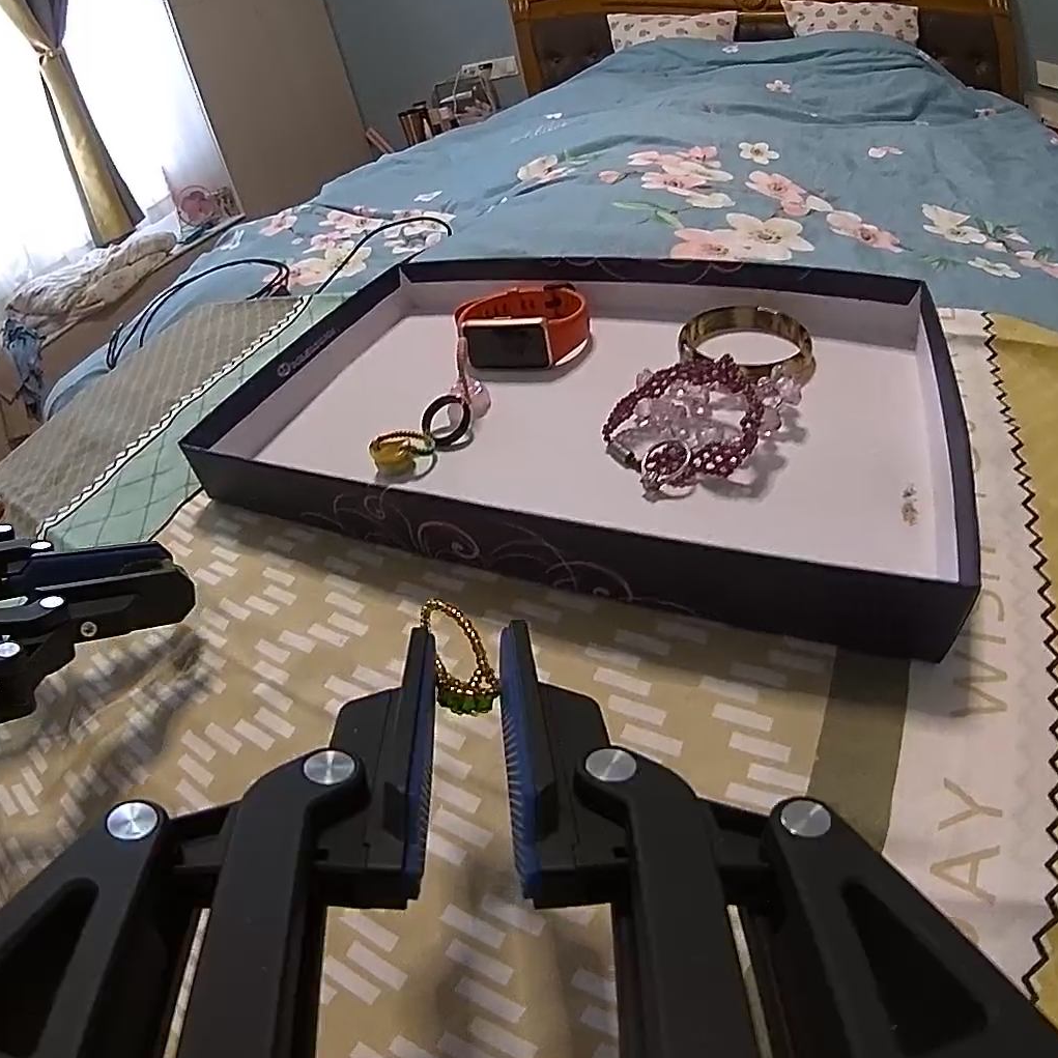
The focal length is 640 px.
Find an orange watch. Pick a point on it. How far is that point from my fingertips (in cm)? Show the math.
Where the fingertips would meet: at (467, 666), depth ≈ 12.9 cm
Orange watch: at (524, 326), depth ≈ 27.6 cm
Ahead = object depth - fingertip depth = 27.6 - 12.9 = 14.7 cm
Right of the fingertips ≈ 2.7 cm
Down from the fingertips ≈ -10.9 cm
Straight-line distance = √(ahead² + right² + down²) = √(14.7² + 2.7² + (-10.9)²) = 18.5 cm
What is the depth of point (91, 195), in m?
2.013
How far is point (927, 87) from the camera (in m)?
1.027
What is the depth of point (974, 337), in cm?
21.9
